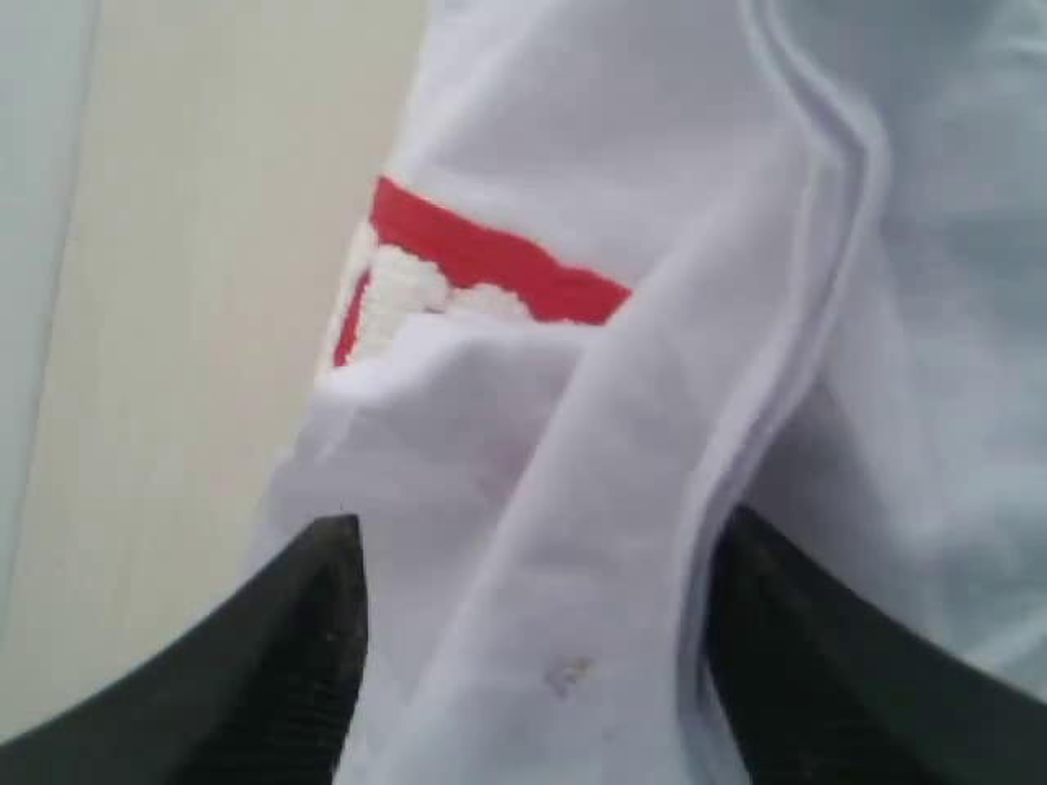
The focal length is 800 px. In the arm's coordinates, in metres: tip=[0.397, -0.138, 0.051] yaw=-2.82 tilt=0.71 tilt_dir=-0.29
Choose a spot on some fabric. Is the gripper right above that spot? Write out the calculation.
Fabric: at (805, 179)
Where the gripper would land: (601, 547)
Error right in the picture: about 0.030 m
Error up in the picture: about 0.062 m
Picture right, in the arm's axes = (cos(yaw), sin(yaw)) = (cos(-2.82), sin(-2.82)) = (-0.949, -0.316)
Picture up, in the arm's axes = (-sin(yaw), cos(yaw)) = (0.316, -0.949)
Move = error right * picture right + error up * picture up = 0.030 * (-0.949, -0.316) + 0.062 * (0.316, -0.949) = (-0.009, -0.068) m
Target = tip + move = (0.397, -0.138) + (-0.009, -0.068) = (0.388, -0.206) m
Length of the move = sqrt((-0.009)^2 + (-0.068)^2) = 0.069 m
Lined up (within 0.02 m)? 0.069 >= 0.02, so no
